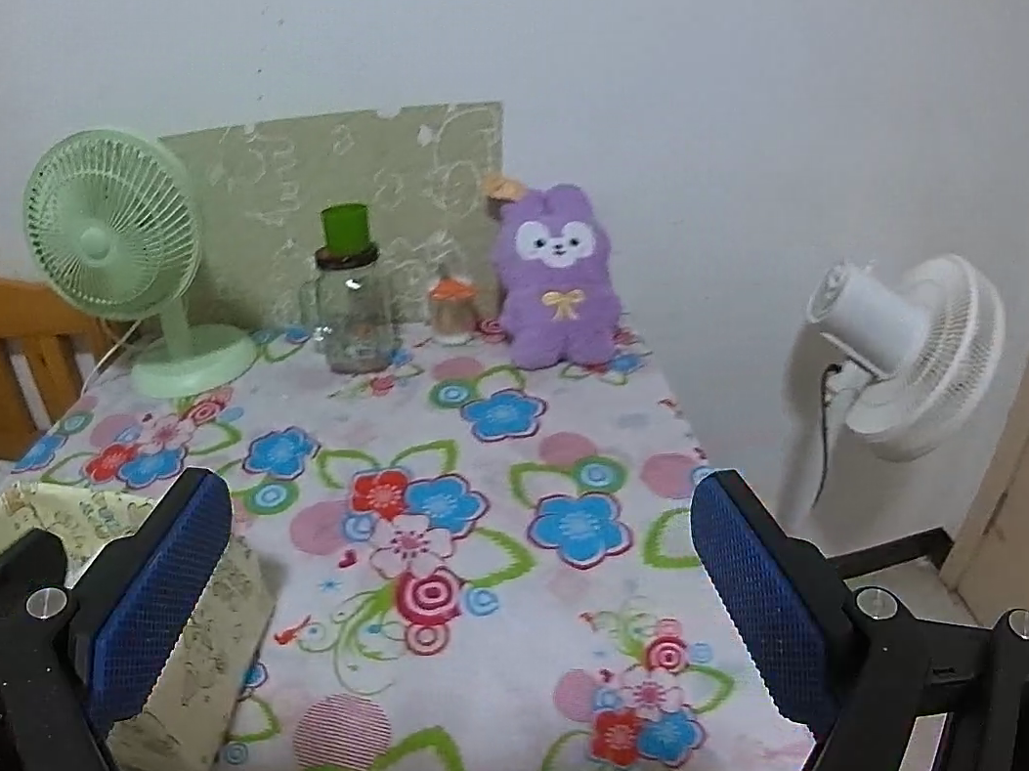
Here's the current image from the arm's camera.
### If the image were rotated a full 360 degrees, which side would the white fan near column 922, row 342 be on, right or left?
right

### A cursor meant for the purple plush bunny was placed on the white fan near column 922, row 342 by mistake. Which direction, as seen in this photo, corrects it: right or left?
left

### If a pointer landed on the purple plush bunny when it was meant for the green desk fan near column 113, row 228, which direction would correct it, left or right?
left

